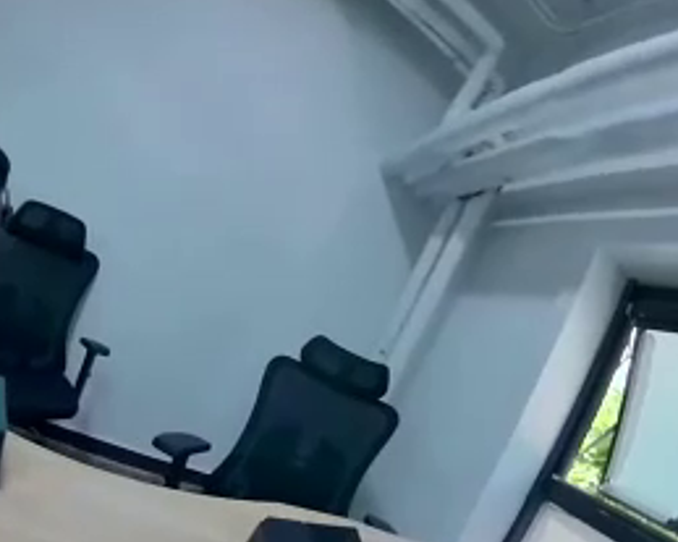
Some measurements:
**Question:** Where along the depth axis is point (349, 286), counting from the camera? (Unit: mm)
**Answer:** 2013

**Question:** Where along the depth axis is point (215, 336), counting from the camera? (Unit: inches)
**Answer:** 70.0

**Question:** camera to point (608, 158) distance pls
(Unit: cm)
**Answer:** 109.3

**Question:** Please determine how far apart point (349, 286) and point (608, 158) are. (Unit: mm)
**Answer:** 1279

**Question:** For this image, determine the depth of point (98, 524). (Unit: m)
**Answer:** 0.309

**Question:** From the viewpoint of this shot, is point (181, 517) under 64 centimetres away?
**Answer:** yes

